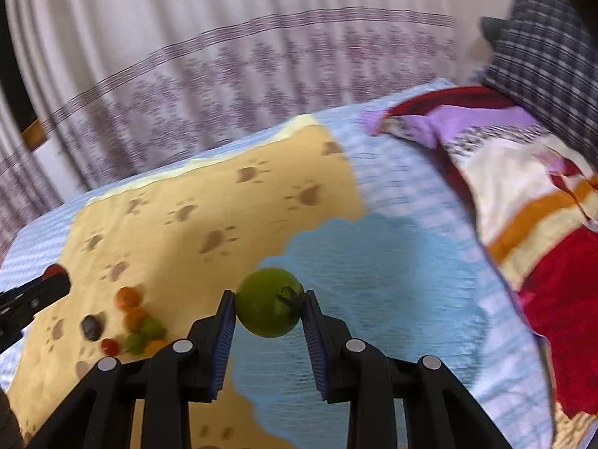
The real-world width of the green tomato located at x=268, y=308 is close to 3.0 cm.
